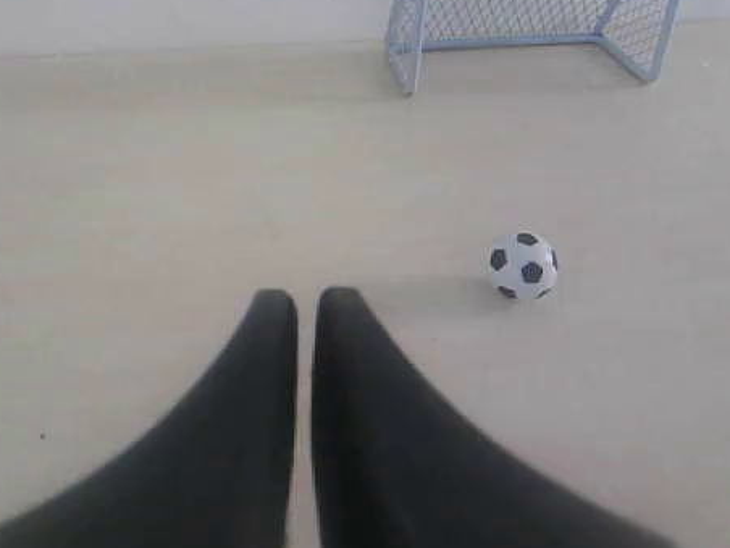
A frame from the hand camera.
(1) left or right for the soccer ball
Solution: right
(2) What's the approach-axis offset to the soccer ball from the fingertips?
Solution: approx. 24.4cm
